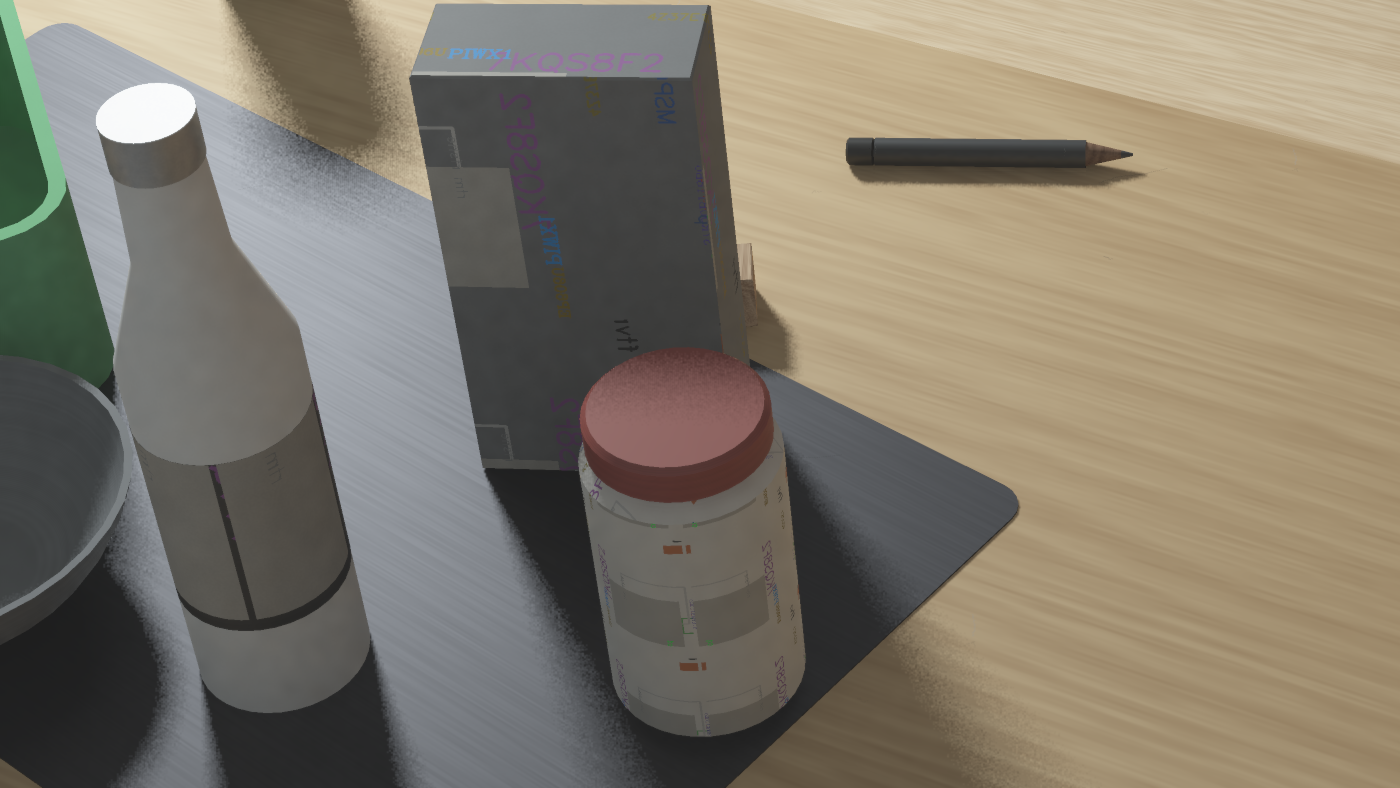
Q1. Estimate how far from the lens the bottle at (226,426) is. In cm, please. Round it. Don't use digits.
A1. Ninety-eight centimetres

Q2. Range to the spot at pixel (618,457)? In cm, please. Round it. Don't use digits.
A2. Ninety-seven centimetres

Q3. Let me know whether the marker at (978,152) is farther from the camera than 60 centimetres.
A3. Yes

